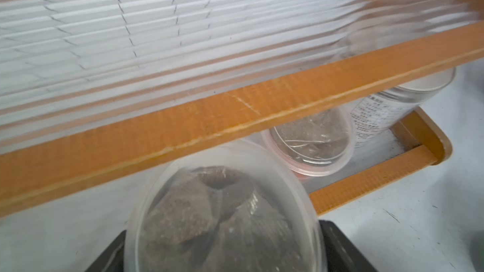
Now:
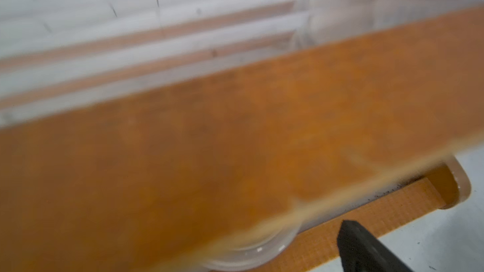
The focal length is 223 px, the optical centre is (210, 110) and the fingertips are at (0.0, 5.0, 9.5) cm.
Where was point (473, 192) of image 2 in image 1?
[454, 152]
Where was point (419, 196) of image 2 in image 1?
[419, 156]
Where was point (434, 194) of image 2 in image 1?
[429, 154]
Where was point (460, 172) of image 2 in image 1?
[444, 137]
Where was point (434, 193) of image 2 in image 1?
[429, 153]
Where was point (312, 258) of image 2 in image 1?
[354, 192]
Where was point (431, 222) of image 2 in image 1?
[431, 178]
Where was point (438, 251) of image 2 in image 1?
[437, 196]
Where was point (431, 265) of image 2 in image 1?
[433, 205]
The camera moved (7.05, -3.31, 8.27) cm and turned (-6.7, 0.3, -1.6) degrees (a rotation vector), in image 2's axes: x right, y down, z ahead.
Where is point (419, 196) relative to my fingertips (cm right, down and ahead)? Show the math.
In image 1: (419, 156)
Lens distortion: small
Corrected for the turn = (419, 156) rotated by (6.7, -0.3, 1.6) degrees = (412, 135)
Shift in y = 135 - 196 = -61 px
Pixels from centre = 135 - 110 = 25 px
Depth = (focal length * move down - pixels from centre * move ahead) / shift = (223 * (-3.31) - 25 * 8.27) / (-61) = (-738.13 - 206.75) / (-61) = -944.88 / (-61) = 15.5 cm
Right of the camera: about 14.6 cm
Down from the camera: about 5.7 cm
Offset = (right, down, depth) - fingertips = (14.6, 5.7, 15.5) - (0.0, 5.0, 9.5) = (14.6, 0.7, 6.0) cm
Between the fingers? no
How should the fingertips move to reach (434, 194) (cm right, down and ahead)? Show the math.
In image 1: (429, 154)
Lens distortion: small
Corrected for the turn = (429, 154) rotated by (6.7, -0.3, 1.6) degrees = (422, 133)
Shift in y = 133 - 194 = -61 px
Pixels from centre = 133 - 110 = 23 px
Depth = (focal length * move down - pixels from centre * move ahead) / shift = (223 * (-3.31) - 23 * 8.27) / (-61) = (-738.13 - 190.21) / (-61) = -928.34 / (-61) = 15.2 cm
Right of the camera: about 15.3 cm
Down from the camera: about 5.4 cm
Offset = (right, down, depth) - fingertips = (15.3, 5.4, 15.2) - (0.0, 5.0, 9.5) = (15.3, 0.4, 5.7) cm
Between the fingers? no
